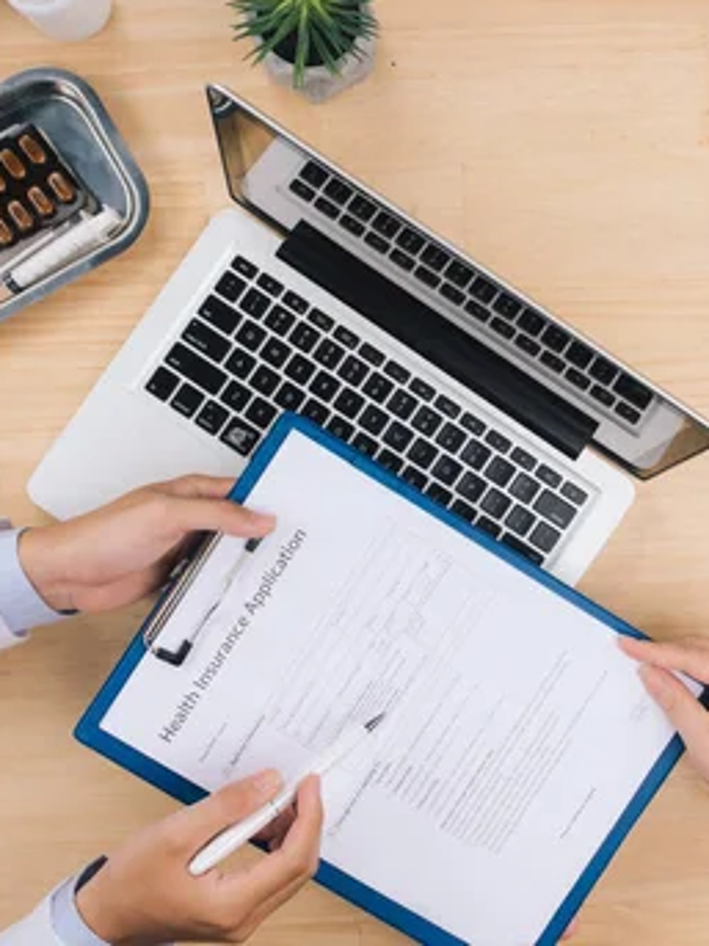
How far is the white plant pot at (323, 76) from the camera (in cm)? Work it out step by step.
Opposite edges: (261, 65), (376, 44)
True size ≈ 7.9 cm
Size in the image = sqrt((376 - 261)^2 + (65 - 44)^2) = 117 px
Focal length ≈ 1350 px
Depth = focal length * true size / size in the image = 1350 * 7.9 / 117 = 91.2 cm
